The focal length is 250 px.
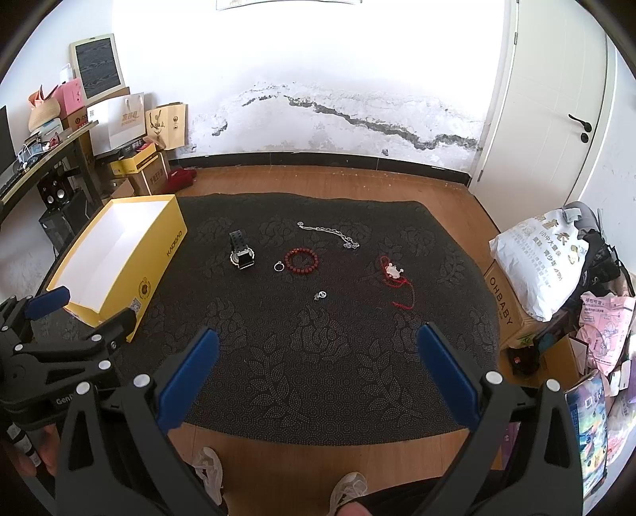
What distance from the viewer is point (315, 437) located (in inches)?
10.44

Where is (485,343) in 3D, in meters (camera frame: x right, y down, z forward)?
(0.308, 0.156, 0.358)

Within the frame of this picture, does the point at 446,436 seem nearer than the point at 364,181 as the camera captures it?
Yes

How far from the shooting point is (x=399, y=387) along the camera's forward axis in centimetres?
31.7

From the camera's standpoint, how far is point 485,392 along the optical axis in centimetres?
5.9

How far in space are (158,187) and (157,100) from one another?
710 millimetres

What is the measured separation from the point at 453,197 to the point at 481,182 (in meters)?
0.29

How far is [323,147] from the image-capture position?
5.268 ft

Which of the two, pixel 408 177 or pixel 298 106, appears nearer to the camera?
pixel 298 106

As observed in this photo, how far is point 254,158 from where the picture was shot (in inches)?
65.21

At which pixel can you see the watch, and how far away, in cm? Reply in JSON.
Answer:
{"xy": [241, 254], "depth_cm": 42.2}

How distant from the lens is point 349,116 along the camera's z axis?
1.44m

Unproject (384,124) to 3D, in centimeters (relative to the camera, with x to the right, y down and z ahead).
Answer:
(44.5, -93.7, 145.7)

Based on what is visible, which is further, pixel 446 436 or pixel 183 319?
pixel 446 436

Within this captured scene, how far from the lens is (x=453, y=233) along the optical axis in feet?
4.21

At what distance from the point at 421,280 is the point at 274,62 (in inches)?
60.94

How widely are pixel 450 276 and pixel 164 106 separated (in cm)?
187.2

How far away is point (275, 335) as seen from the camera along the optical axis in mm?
371
